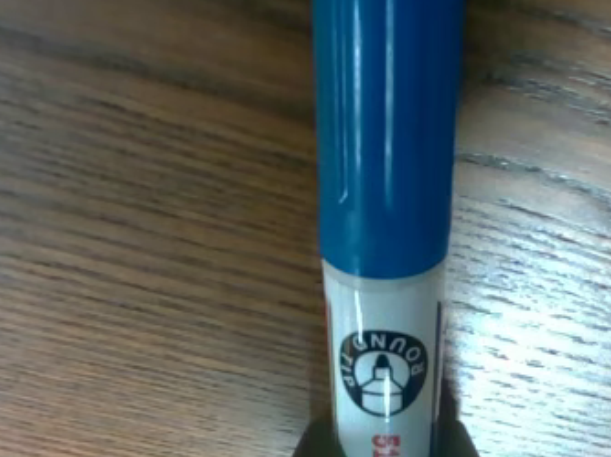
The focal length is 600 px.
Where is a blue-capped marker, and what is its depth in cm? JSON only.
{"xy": [385, 121], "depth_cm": 6.0}
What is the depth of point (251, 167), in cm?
7.4
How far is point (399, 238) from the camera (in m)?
0.065
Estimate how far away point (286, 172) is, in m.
0.074
